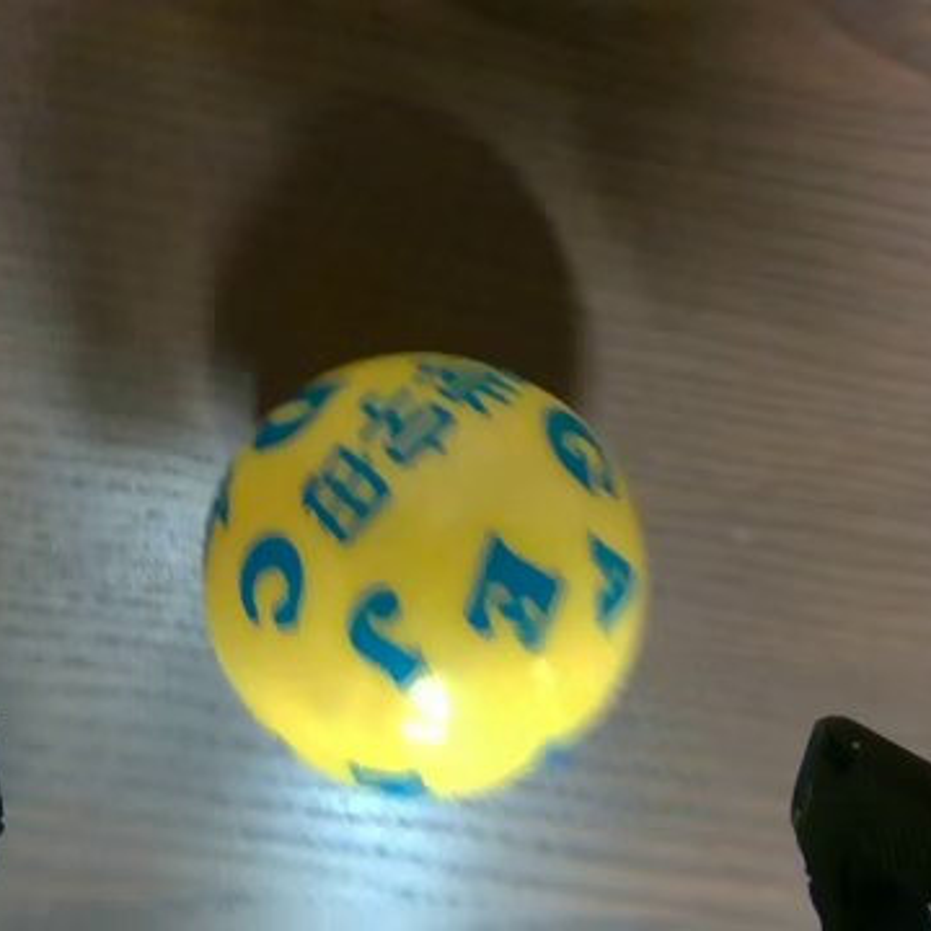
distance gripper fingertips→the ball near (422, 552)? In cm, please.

2.5 centimetres

